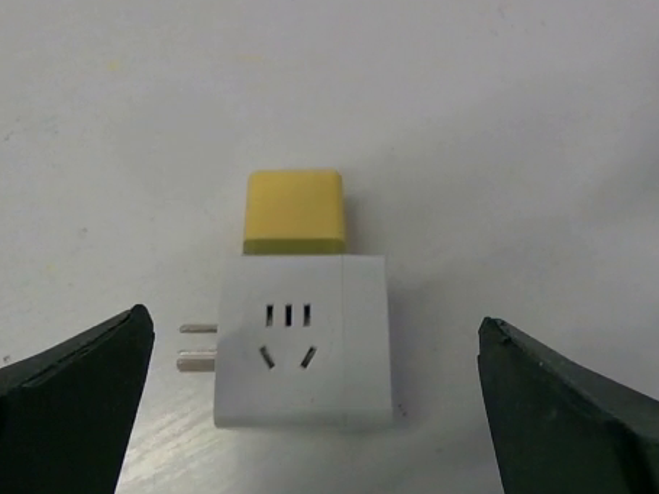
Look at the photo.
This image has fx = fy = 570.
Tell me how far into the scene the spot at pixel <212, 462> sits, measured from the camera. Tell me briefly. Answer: Close to 9.1 in.
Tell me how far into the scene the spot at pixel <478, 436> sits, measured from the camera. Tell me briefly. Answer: Close to 9.3 in.
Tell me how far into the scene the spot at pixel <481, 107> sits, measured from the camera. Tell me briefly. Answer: Close to 11.5 in.
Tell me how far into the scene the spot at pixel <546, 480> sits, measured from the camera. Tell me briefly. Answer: Close to 3.9 in.
